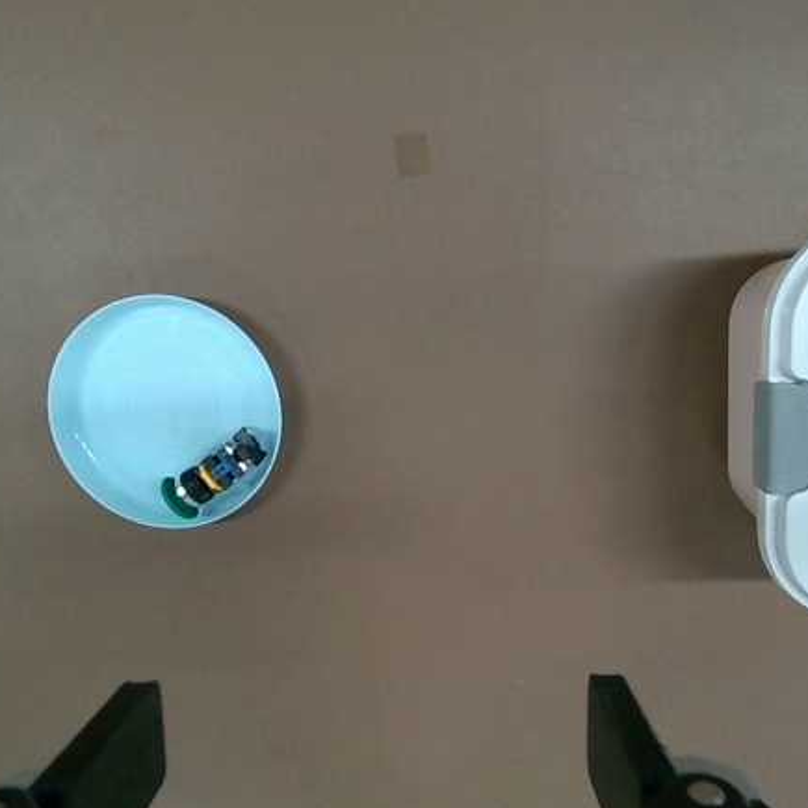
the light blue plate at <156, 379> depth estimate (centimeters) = 56.7
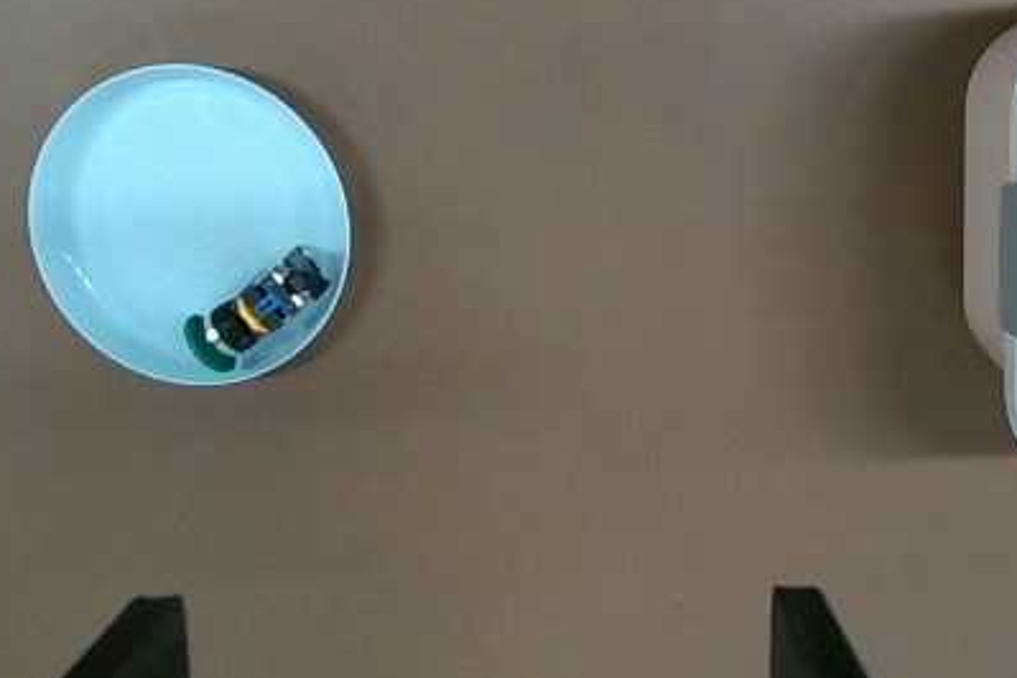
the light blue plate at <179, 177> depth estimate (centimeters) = 56.5
